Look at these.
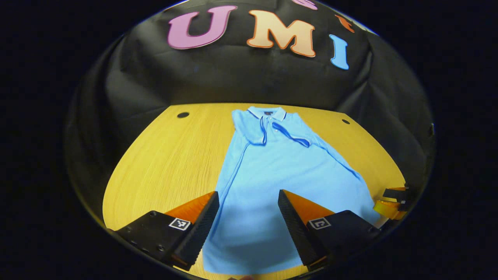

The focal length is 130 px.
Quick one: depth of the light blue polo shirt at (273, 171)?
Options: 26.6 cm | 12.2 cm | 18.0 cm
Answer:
26.6 cm
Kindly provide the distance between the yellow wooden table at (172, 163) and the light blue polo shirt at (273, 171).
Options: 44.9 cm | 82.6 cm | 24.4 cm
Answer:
24.4 cm
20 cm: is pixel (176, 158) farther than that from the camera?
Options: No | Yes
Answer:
Yes
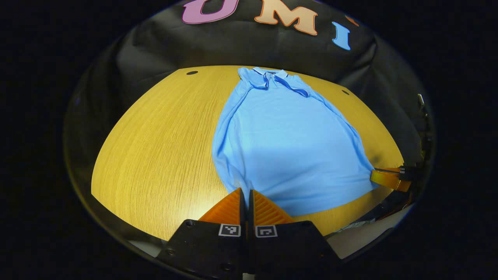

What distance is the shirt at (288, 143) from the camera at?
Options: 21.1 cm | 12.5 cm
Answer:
21.1 cm
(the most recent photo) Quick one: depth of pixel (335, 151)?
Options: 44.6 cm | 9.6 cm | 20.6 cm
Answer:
20.6 cm
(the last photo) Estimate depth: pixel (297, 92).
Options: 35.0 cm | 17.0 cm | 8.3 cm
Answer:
35.0 cm
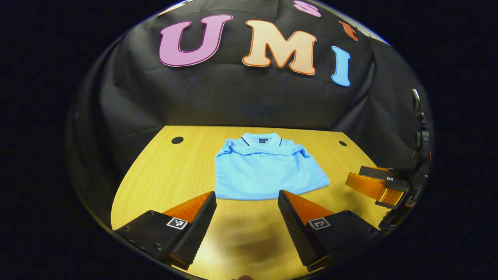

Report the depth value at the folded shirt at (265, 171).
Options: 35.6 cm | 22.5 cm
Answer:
35.6 cm
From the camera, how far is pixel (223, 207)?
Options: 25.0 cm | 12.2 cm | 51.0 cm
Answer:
25.0 cm
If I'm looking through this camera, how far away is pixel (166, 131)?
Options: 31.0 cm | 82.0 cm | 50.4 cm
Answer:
50.4 cm
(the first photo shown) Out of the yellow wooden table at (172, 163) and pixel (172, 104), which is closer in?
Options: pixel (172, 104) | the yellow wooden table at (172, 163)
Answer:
the yellow wooden table at (172, 163)
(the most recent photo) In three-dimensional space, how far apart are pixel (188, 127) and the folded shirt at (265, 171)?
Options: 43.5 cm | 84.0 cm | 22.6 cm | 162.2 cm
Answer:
43.5 cm
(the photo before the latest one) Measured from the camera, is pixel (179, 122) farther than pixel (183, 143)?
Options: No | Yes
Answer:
Yes
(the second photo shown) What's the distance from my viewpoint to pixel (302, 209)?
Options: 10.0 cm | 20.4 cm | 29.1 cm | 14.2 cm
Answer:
14.2 cm
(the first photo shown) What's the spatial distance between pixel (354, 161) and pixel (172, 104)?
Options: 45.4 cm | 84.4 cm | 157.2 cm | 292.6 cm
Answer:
84.4 cm
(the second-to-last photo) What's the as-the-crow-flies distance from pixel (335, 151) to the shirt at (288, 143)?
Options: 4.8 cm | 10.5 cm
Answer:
10.5 cm
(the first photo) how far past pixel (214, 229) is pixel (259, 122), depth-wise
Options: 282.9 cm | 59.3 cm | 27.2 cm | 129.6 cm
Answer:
27.2 cm
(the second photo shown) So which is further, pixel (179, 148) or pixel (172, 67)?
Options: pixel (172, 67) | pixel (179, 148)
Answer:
pixel (172, 67)
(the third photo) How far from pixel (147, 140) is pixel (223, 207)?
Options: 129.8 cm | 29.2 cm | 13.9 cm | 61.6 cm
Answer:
61.6 cm
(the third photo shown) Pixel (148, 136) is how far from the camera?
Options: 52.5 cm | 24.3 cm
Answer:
52.5 cm
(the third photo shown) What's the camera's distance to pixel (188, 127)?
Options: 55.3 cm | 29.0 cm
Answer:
55.3 cm
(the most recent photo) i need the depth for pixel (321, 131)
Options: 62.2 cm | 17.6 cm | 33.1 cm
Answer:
62.2 cm
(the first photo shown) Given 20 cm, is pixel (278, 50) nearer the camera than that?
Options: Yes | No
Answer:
No
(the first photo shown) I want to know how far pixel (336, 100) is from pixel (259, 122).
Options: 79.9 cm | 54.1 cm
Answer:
54.1 cm
